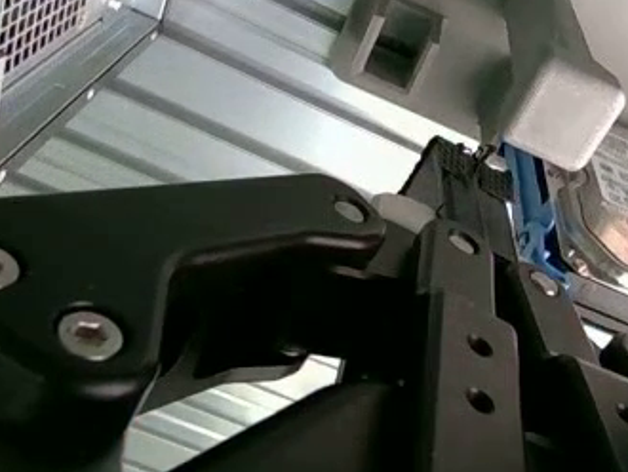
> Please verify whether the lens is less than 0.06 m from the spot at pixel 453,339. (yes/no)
No.
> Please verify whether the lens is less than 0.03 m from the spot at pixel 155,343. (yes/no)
No.
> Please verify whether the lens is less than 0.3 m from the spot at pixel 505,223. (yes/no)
Yes.
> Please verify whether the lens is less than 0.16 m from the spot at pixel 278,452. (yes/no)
Yes.
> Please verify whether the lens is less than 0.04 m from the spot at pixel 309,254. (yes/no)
No.
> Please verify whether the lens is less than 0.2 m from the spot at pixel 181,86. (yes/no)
No.
